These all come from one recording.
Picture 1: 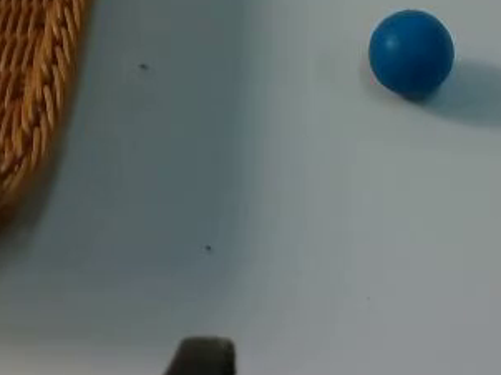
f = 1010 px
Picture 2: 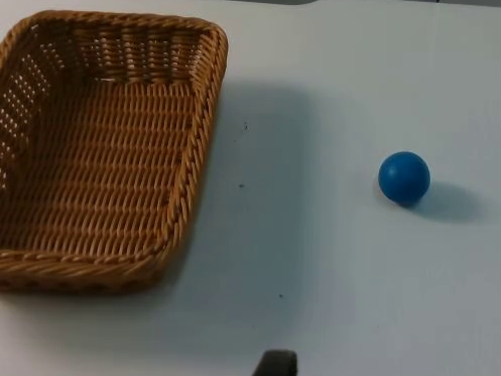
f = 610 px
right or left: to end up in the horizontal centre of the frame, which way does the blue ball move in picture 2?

Left

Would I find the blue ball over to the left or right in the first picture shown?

Right

